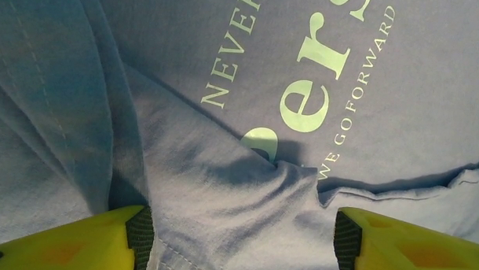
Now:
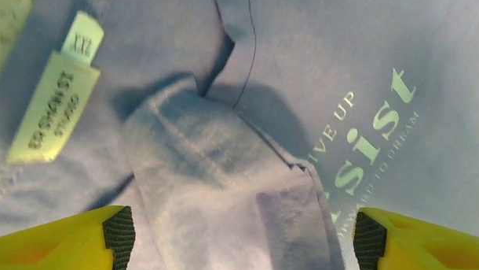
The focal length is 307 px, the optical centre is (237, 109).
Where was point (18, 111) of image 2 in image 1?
out of view
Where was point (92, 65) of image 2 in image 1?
out of view
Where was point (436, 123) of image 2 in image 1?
out of view
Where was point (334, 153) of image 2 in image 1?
out of view
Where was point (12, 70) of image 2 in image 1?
out of view
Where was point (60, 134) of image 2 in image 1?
out of view
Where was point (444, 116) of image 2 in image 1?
out of view
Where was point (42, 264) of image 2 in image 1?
on the gripper
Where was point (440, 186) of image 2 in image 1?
out of view
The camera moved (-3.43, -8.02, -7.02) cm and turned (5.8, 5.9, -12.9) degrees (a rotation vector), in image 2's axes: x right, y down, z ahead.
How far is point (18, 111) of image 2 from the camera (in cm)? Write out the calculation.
Same point in image 1: out of view, so can't triangulate
Depth by eye ≈ 10.4 cm
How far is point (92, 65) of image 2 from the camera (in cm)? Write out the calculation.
Same point in image 1: out of view, so can't triangulate
Depth by eye ≈ 11.1 cm
